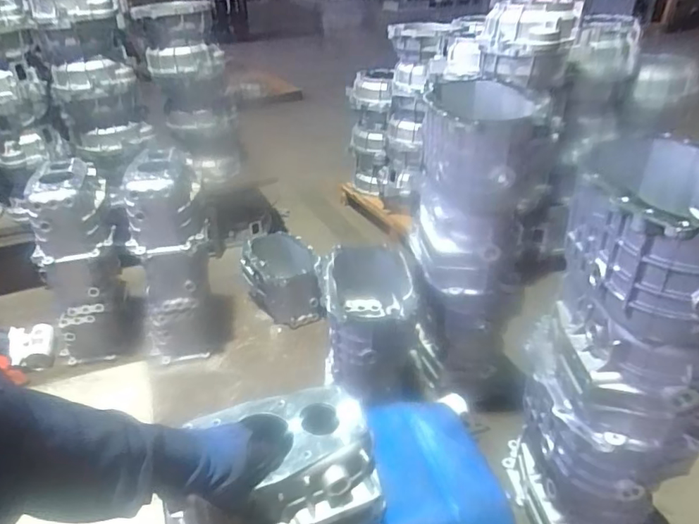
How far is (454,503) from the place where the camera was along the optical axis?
0.702 meters

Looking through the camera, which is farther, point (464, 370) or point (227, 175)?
point (227, 175)

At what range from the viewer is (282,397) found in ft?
2.135

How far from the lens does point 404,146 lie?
107.66 inches

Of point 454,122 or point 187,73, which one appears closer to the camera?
point 454,122

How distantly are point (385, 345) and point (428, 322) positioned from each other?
21.1 cm

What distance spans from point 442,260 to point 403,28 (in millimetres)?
1756

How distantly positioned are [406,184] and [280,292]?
1582 millimetres

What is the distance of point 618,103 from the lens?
84.17 inches

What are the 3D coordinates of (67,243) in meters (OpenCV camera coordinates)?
(-0.642, -0.041, 1.099)

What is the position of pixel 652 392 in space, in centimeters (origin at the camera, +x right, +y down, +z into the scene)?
(36.6, 16.3, 65.4)

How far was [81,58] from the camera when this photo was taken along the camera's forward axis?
6.526 feet

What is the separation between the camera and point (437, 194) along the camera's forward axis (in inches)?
40.15

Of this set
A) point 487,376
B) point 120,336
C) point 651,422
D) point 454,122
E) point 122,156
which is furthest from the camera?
point 122,156

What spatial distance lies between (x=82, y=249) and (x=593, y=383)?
1.040 m

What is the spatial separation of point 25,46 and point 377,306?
72.28 inches

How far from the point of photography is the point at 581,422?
0.720 m

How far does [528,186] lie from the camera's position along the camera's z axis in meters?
0.863

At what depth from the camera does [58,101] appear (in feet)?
6.989

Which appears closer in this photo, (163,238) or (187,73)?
(163,238)

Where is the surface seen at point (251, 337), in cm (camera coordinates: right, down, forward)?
(-27.8, 21.5, 138.4)

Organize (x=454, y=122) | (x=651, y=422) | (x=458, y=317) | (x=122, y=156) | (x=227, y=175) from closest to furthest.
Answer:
(x=651, y=422) < (x=454, y=122) < (x=458, y=317) < (x=122, y=156) < (x=227, y=175)

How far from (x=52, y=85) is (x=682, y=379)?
236.4 centimetres
